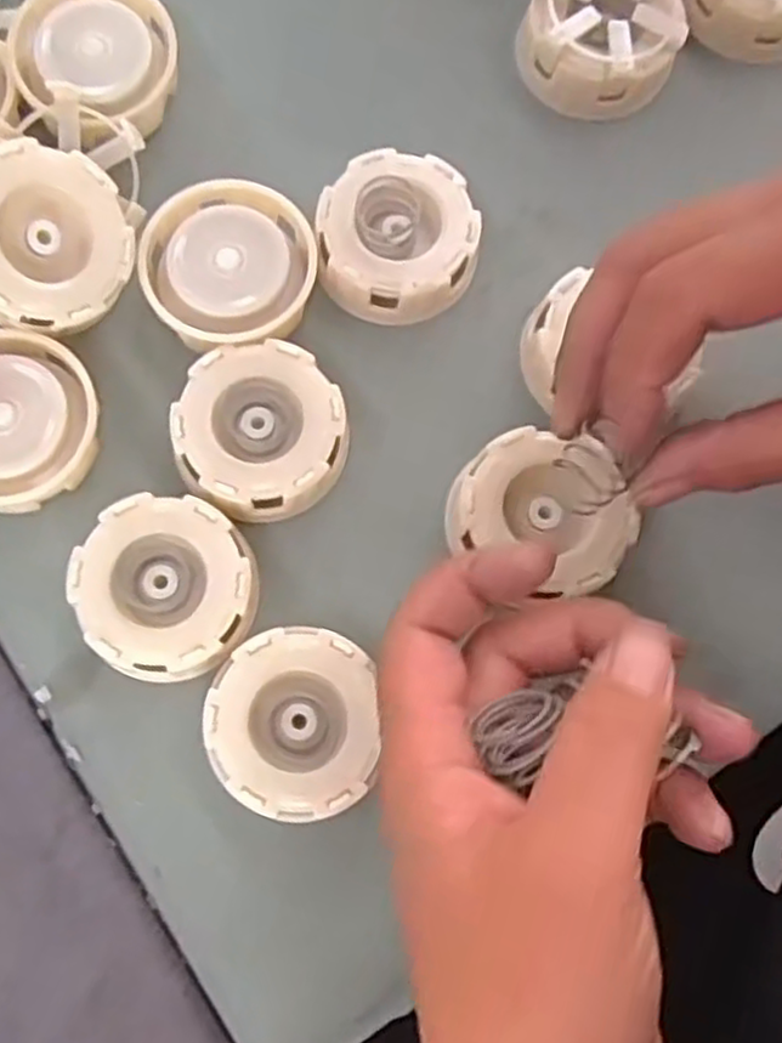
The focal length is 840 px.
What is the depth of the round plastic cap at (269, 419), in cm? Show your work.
Edges: (265, 340), (265, 523)
True size ≈ 6.5 cm
Apparent size = 523 - 340 = 183 px
Distance from the camera = focal length × true size / apparent size = 840 × 6.5 / 183 = 29.8 cm
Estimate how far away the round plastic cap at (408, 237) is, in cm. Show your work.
Edges: (395, 150), (395, 326)
True size ≈ 6.7 cm
Apparent size = 326 - 150 = 176 px
Distance from the camera = focal length × true size / apparent size = 840 × 6.7 / 176 = 32.0 cm
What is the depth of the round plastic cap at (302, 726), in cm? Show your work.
Edges: (291, 627), (291, 824)
True size ≈ 6.6 cm
Apparent size = 824 - 627 = 197 px
Distance from the camera = focal length × true size / apparent size = 840 × 6.6 / 197 = 28.1 cm
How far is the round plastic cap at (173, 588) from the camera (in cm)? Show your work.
Edges: (65, 588), (259, 588)
True size ≈ 6.7 cm
Apparent size = 259 - 65 = 194 px
Distance from the camera = focal length × true size / apparent size = 840 × 6.7 / 194 = 29.0 cm
